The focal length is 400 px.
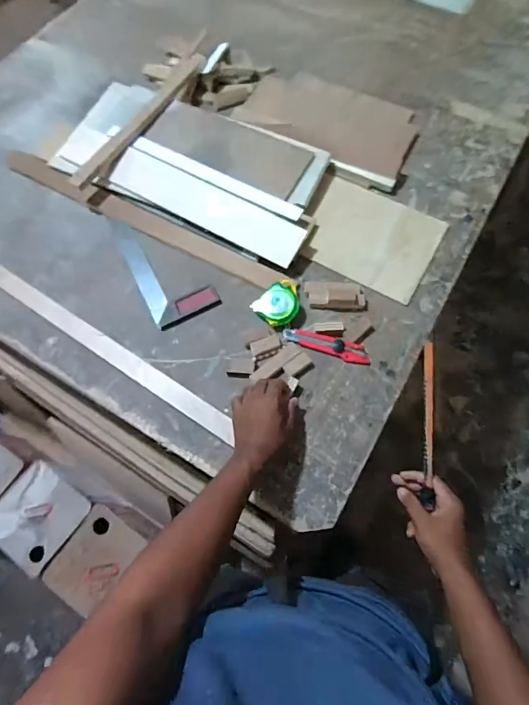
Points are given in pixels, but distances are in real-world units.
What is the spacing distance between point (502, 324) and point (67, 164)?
1.650 m

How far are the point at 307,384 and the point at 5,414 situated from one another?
4.780 ft

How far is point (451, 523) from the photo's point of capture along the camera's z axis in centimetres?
53.0

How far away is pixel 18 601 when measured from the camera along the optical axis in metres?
1.374

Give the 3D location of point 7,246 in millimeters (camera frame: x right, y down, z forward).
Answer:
(-517, -213, 808)

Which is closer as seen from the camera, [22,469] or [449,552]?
[449,552]

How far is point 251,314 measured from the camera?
730 mm

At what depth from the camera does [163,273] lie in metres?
0.781

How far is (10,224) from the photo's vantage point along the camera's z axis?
2.720ft

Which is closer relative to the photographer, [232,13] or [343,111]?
[343,111]

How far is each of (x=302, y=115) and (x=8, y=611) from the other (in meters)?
1.782

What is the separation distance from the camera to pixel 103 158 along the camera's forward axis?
2.708 ft

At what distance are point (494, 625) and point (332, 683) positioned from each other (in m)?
0.266

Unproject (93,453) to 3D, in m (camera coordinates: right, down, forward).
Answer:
(-0.543, 0.323, 1.277)

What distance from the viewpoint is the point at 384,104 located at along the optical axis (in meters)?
0.966

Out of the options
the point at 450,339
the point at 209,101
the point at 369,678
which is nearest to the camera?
the point at 369,678

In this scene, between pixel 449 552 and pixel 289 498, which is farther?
pixel 289 498

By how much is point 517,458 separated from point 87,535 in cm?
149.1

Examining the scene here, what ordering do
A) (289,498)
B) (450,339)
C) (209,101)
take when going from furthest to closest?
(450,339) > (209,101) > (289,498)

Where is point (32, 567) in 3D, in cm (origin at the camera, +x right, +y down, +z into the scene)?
(-68.7, 63.6, 118.6)

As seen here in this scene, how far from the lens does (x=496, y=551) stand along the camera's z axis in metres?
1.390

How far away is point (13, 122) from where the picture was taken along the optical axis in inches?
37.45

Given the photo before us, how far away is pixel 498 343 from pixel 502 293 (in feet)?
0.765
